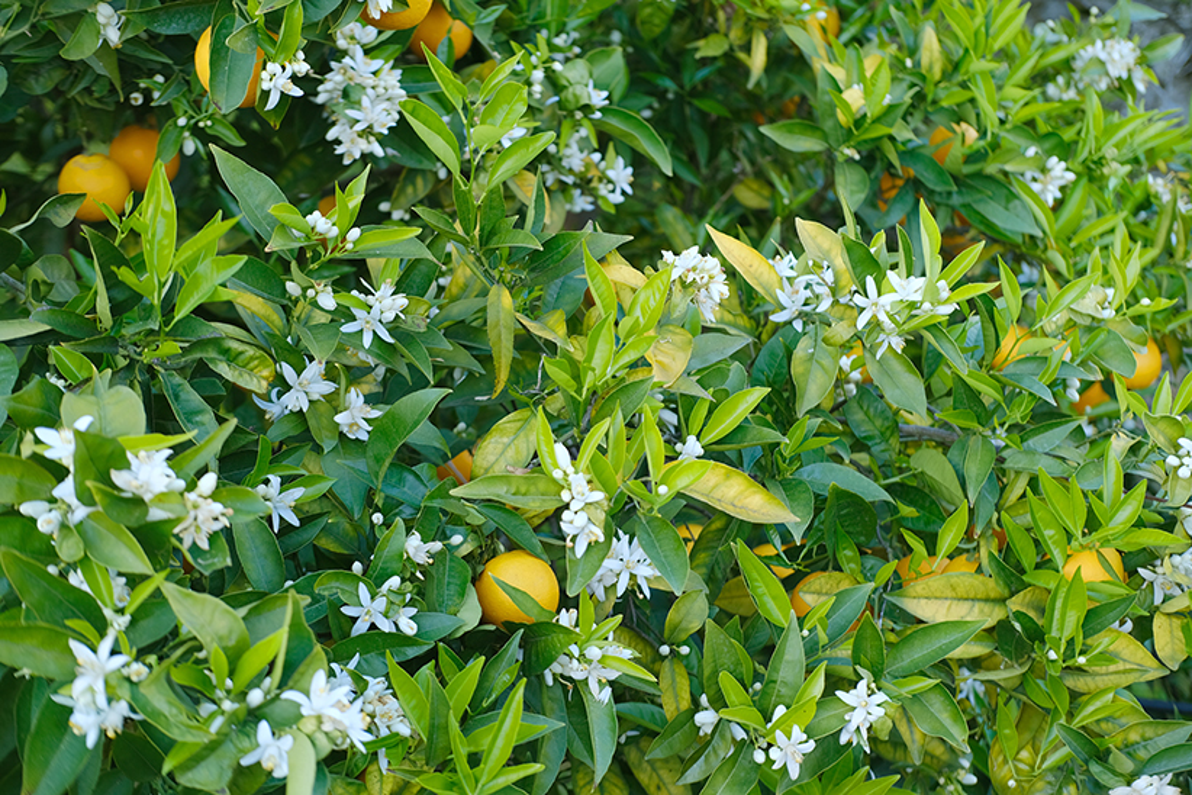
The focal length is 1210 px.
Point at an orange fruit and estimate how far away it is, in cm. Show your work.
Position in the image: (518, 578)
Opposite edges: (480, 601), (553, 570)
Apparent size = √((553 - 480)² + (601 - 570)²) = 79 px
True size ≈ 6.0 cm
Depth = focal length × true size / apparent size = 1210 × 6.0 / 79 = 91.9 cm
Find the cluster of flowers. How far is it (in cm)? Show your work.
Position in the image: (131, 483)
Opposite edges: (42, 454), (231, 511)
Apparent size = √((231 - 42)² + (511 - 454)²) = 197 px
True size ≈ 12.0 cm
Depth = focal length × true size / apparent size = 1210 × 12.0 / 197 = 73.7 cm
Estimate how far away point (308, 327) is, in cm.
92.2
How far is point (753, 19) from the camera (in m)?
1.412
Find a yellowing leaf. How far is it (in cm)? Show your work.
Position in the image: (953, 599)
Opposite edges: (888, 596), (1005, 599)
Apparent size = √((1005 - 888)² + (599 - 596)²) = 117 px
True size ≈ 9.7 cm
Depth = focal length × true size / apparent size = 1210 × 9.7 / 117 = 100.3 cm
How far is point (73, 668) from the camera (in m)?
0.722
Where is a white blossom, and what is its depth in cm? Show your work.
Position in the image: (860, 713)
Opposite edges: (853, 743), (867, 679)
Apparent size = √((867 - 853)² + (743 - 679)²) = 66 px
True size ≈ 4.8 cm
Depth = focal length × true size / apparent size = 1210 × 4.8 / 66 = 88.0 cm
